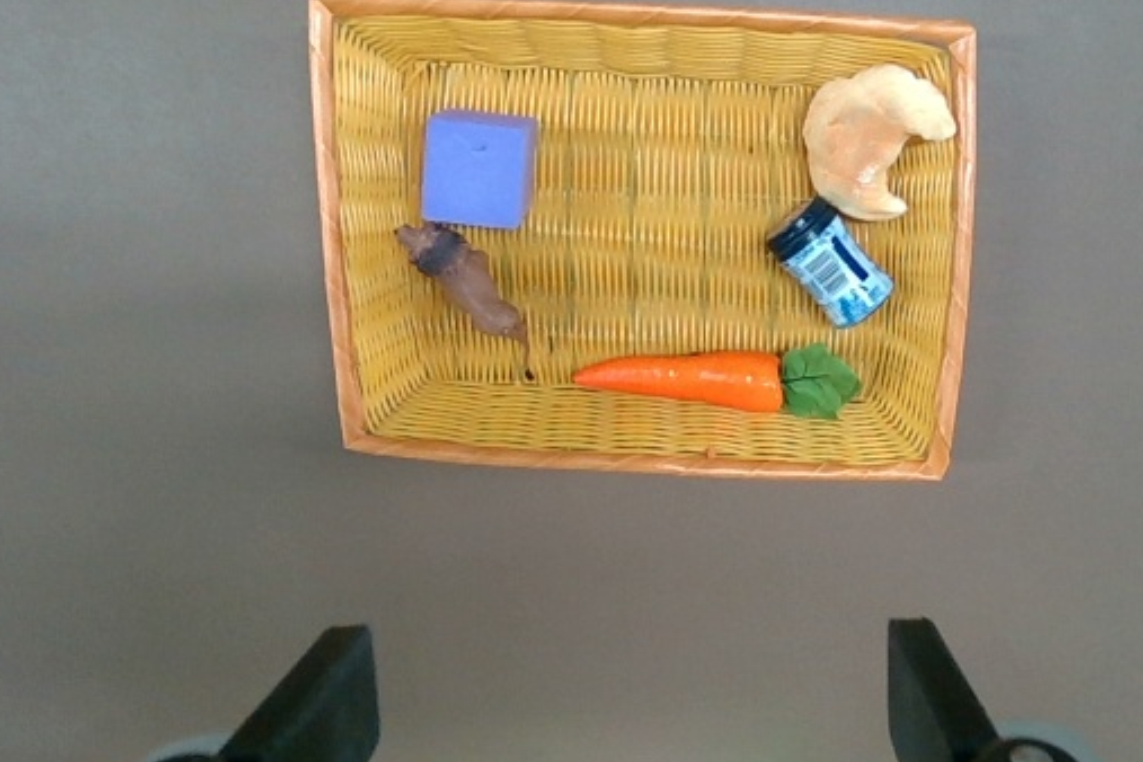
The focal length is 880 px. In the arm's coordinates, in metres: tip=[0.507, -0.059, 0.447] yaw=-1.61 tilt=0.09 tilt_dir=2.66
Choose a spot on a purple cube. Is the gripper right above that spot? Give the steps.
Purple cube: at (479, 156)
Going straight down, the gripper lands at: (694, 279)
Error right in the image ≈ -0.126 m
Error up in the image ≈ 0.084 m
Image right, in the arm's axes = (cos(yaw), sin(yaw)) = (cos(-1.61), sin(-1.61)) = (-0.039, -0.999)
Image up, in the arm's axes = (-sin(yaw), cos(yaw)) = (0.999, -0.039)
Move = error right × image right + error up × image up = -0.126 × (-0.039, -0.999) + 0.084 × (0.999, -0.039) = (0.089, 0.123) m
Goal = tip + move = (0.507, -0.059) + (0.089, 0.123) = (0.596, 0.064) m
Length of the move = √(0.089² + 0.123²) = 0.152 m
Lined up (within 0.02 m)? 0.152 ≥ 0.02, so no
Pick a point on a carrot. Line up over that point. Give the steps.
Carrot: at (810, 382)
Going straight down, the gripper lands at: (694, 279)
Error right in the image ≈ 0.077 m
Error up in the image ≈ -0.066 m
Image right, in the arm's axes = (cos(yaw), sin(yaw)) = (cos(-1.61), sin(-1.61)) = (-0.039, -0.999)
Image up, in the arm's axes = (-sin(yaw), cos(yaw)) = (0.999, -0.039)
Move = error right × image right + error up × image up = 0.077 × (-0.039, -0.999) + (-0.066) × (0.999, -0.039) = (-0.069, -0.074) m
Goal = tip + move = (0.507, -0.059) + (-0.069, -0.074) = (0.438, -0.133) m
Length of the move = √((-0.069)² + (-0.074)²) = 0.101 m
Lined up to begin with (within 0.02 m)? 0.101 ≥ 0.02, so no
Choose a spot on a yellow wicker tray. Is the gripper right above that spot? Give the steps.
Yellow wicker tray: at (670, 111)
Going straight down, the gripper lands at: (694, 279)
Error right in the image ≈ -0.014 m
Error up in the image ≈ 0.111 m
Image right, in the arm's axes = (cos(yaw), sin(yaw)) = (cos(-1.61), sin(-1.61)) = (-0.039, -0.999)
Image up, in the arm's axes = (-sin(yaw), cos(yaw)) = (0.999, -0.039)
Move = error right × image right + error up × image up = -0.014 × (-0.039, -0.999) + 0.111 × (0.999, -0.039) = (0.111, 0.010) m
Goal = tip + move = (0.507, -0.059) + (0.111, 0.010) = (0.618, -0.049) m
Length of the move = √(0.111² + 0.010²) = 0.111 m
Lined up (within 0.02 m)? 0.111 ≥ 0.02, so no
